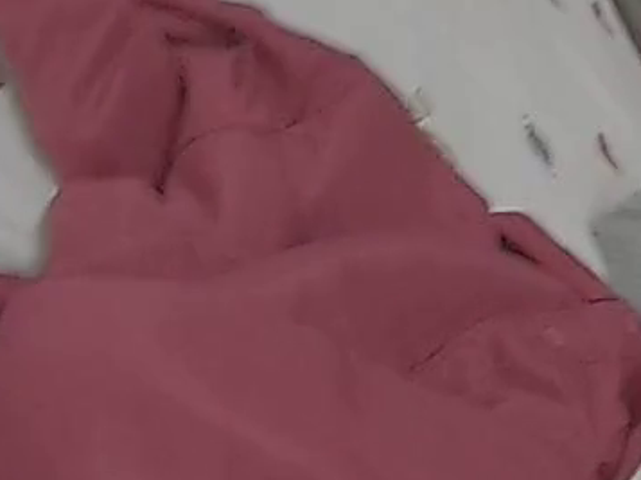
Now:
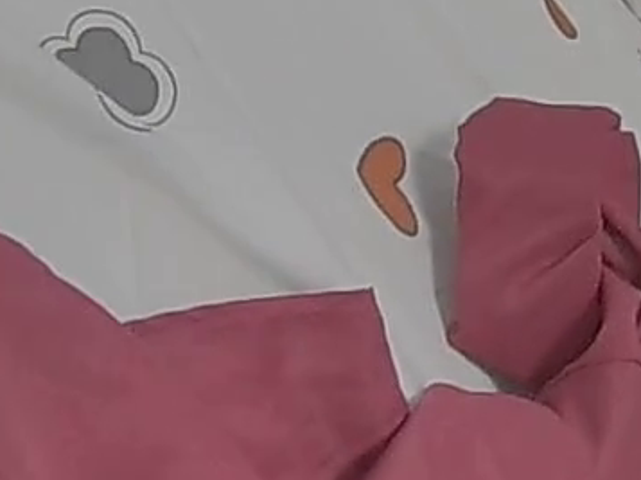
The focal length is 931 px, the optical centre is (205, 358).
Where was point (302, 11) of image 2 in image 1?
out of view
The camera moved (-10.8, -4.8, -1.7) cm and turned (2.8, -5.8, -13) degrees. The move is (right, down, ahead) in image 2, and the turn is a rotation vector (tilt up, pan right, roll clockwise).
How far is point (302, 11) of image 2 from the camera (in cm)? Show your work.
In image 1: out of view, so can't triangulate
Estimated depth: about 36.8 cm
